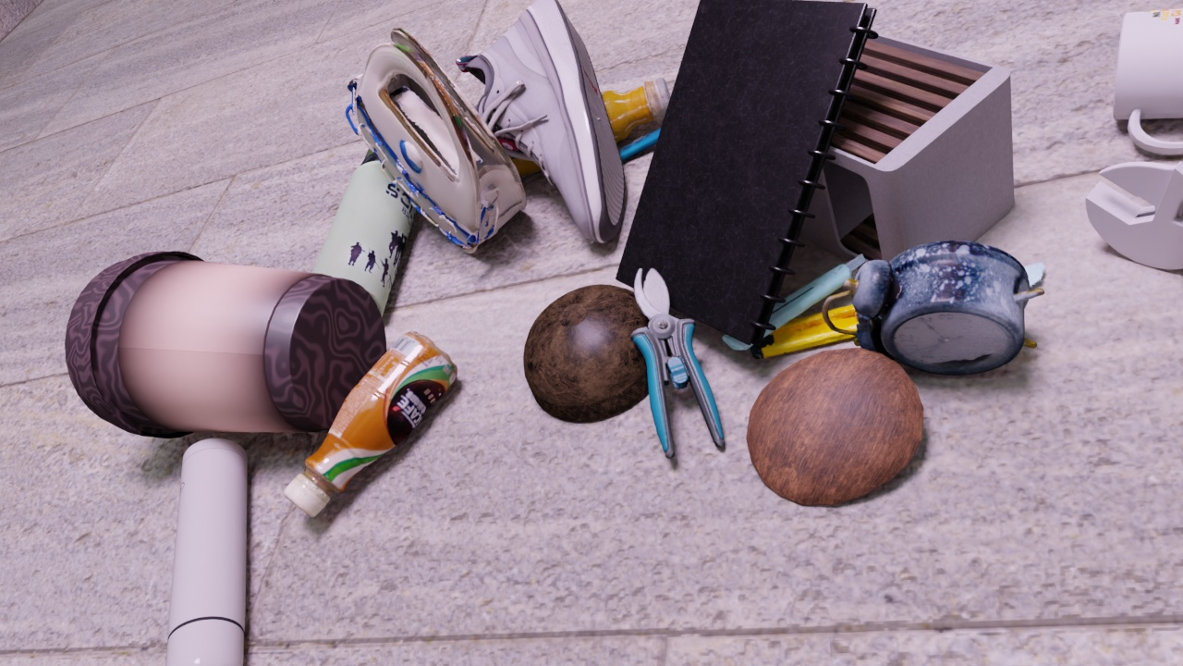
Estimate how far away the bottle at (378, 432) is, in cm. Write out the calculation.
Edge pixels: (438, 347), (299, 508)
Real size parallel to the image plane ≈ 17.4 cm
Size in pixels = √((438 − 299)² + (508 − 347)²) = 213 px
Focal length ≈ 850 px
Distance from the camera = focal length × real size / size in pixels = 850 × 17.4 / 213 = 69.4 cm
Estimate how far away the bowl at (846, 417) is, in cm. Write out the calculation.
Edge pixels: (747, 427), (924, 427)
Real size parallel to the image plane ≈ 11.2 cm
Size in pixels = 924 − 747 = 177 px
Distance from the camera = focal length × real size / size in pixels = 850 × 11.2 / 177 = 53.8 cm
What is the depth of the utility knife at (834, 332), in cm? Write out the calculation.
Edge pixels: (773, 332), (1045, 271)
Real size parallel to the image plane ≈ 19.8 cm
Size in pixels = √((1045 − 773)² + (332 − 271)²) = 279 px
Distance from the camera = focal length × real size / size in pixels = 850 × 19.8 / 279 = 60.3 cm
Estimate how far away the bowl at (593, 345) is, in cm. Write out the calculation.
Edge pixels: (584, 286), (584, 423)
Real size parallel to the image plane ≈ 10.7 cm
Size in pixels = 423 − 286 = 137 px
Distance from the camera = focal length × real size / size in pixels = 850 × 10.7 / 137 = 66.4 cm
